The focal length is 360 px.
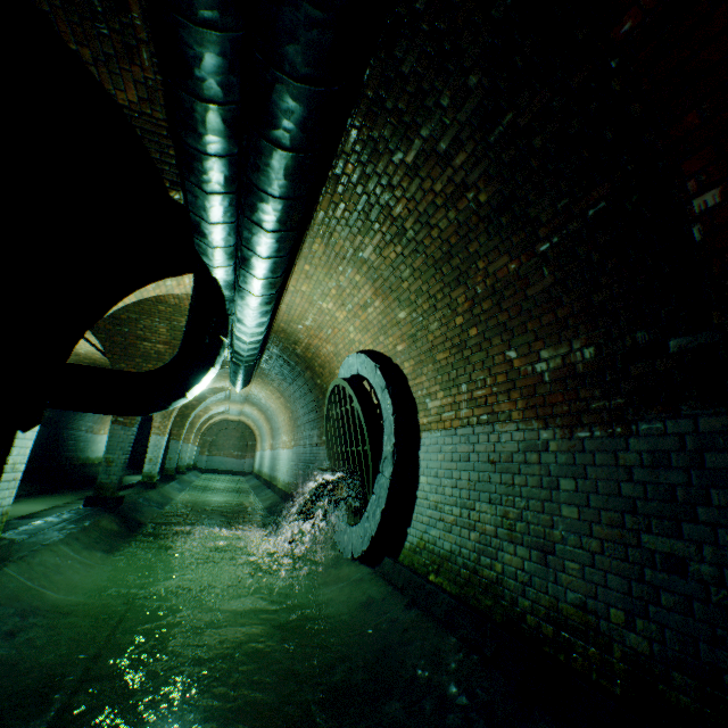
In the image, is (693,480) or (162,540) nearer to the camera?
(693,480)

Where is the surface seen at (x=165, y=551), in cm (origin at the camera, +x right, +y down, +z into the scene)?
(-368, 347, 675)

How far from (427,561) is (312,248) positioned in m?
4.35

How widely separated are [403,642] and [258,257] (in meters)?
4.06

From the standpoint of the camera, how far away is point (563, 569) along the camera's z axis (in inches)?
101

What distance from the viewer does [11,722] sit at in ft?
7.43

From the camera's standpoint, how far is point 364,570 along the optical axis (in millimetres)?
5172

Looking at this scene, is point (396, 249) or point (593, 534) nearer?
point (593, 534)

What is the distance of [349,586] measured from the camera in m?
4.90

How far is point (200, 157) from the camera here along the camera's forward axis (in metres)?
3.08

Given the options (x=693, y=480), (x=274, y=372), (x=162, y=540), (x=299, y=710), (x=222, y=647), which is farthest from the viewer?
(x=274, y=372)

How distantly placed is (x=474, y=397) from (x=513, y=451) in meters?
0.75

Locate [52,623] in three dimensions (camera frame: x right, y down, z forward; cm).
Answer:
(-295, 247, 345)

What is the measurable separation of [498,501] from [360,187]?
11.3 ft

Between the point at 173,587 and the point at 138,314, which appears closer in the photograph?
the point at 173,587

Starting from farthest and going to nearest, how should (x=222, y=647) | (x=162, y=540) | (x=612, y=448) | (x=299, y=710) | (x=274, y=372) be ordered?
(x=274, y=372) > (x=162, y=540) > (x=222, y=647) > (x=299, y=710) > (x=612, y=448)

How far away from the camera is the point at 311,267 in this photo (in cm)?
575

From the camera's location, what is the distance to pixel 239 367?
348 inches

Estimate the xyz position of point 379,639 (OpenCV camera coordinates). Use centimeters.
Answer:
(15, 271, 357)

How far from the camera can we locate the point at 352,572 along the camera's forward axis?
5270mm

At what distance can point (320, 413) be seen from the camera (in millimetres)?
10188

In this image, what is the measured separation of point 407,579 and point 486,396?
96.0 inches

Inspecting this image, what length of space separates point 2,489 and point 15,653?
71.6 inches
